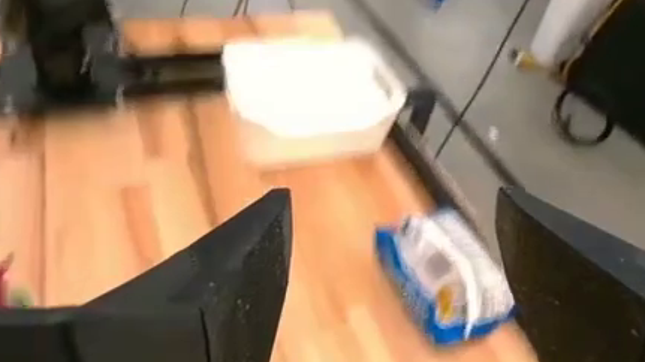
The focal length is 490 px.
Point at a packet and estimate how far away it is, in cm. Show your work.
Location: (442, 270)
Opposite edges: (411, 217), (482, 335)
Size in pixels = sqrt((482 - 411)^2 + (335 - 217)^2) = 138 px
Actual size ≈ 12.3 cm
Depth = focal length * actual size / size in pixels = 490 * 12.3 / 138 = 43.7 cm
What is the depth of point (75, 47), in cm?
52.2
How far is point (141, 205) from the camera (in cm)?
47.6
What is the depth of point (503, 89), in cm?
242.4
